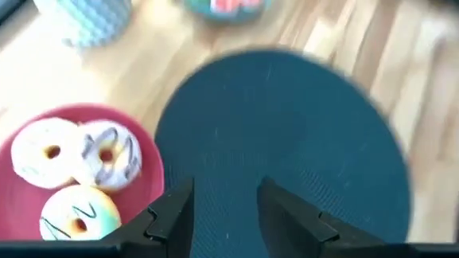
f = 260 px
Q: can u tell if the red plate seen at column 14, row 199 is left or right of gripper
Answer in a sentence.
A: The lateral correction needed for the red plate seen at column 14, row 199 is to the left.
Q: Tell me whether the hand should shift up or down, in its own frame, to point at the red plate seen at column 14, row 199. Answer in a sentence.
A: For pointing at the red plate seen at column 14, row 199, the required vertical shift in the gripper's own frame is down.
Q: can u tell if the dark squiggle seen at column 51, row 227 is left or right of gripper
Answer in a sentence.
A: The lateral correction needed for the dark squiggle seen at column 51, row 227 is to the left.
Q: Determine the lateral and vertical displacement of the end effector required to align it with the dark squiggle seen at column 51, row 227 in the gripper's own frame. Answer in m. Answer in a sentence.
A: Aligning the claw with the dark squiggle seen at column 51, row 227 in the gripper frame takes 0.172 m to the left and 0.115 m down.
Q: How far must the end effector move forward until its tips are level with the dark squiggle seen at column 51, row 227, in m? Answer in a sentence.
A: The gripper's remaining advance to be level with the dark squiggle seen at column 51, row 227 is 0.124 m.
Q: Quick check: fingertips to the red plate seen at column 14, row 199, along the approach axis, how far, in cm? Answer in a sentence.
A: Measured along the approach axis, the fingertips are short of the red plate seen at column 14, row 199 by 16.2 cm.
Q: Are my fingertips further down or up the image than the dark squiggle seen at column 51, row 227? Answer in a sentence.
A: In the image, the fingertips appear further up.
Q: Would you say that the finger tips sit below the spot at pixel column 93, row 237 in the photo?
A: No.
